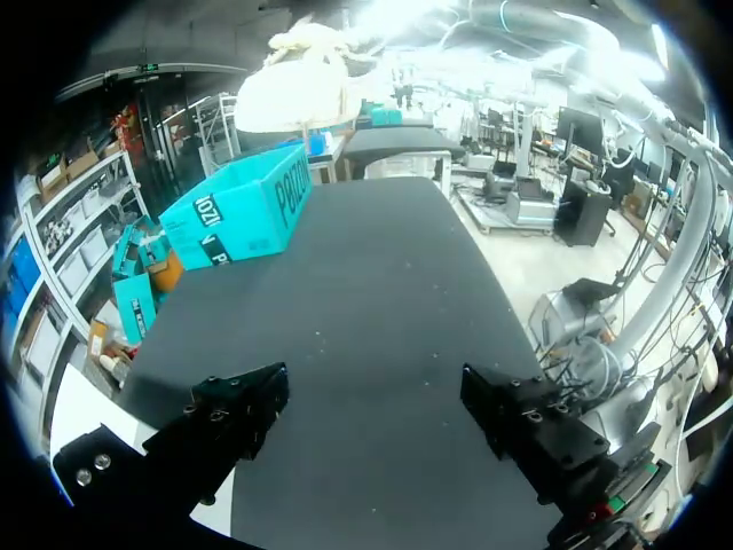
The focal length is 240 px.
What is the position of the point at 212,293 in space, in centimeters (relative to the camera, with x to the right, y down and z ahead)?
(-31.3, 2.2, 39.5)

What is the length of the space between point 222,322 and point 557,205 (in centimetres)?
231.7

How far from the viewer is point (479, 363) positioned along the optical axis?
259 mm

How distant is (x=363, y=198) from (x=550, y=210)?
5.989 feet

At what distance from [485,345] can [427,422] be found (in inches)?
4.83

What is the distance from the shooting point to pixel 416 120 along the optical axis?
2.59 meters

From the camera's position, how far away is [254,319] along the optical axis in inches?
13.48

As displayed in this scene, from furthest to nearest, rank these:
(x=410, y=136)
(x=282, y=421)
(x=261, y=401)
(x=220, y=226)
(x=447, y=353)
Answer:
(x=410, y=136), (x=220, y=226), (x=447, y=353), (x=282, y=421), (x=261, y=401)

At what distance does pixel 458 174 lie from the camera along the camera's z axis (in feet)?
9.19

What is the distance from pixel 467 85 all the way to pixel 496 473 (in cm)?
209.8

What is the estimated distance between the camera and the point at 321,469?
0.18m

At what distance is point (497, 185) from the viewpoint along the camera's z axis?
76.52 inches

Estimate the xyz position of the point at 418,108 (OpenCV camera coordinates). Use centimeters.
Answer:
(78.5, -306.1, 339.9)

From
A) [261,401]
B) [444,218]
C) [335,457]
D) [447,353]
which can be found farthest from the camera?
[444,218]

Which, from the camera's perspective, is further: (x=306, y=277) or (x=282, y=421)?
(x=306, y=277)

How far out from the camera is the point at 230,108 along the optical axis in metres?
2.60

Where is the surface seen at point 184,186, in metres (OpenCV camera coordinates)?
(-2.955, -1.510, 2.704)

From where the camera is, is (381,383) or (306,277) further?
(306,277)

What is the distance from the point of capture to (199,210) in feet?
1.21

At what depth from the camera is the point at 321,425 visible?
0.727ft

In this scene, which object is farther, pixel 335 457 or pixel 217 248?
pixel 217 248

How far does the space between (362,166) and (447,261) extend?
1079 millimetres

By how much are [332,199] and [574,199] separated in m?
1.99
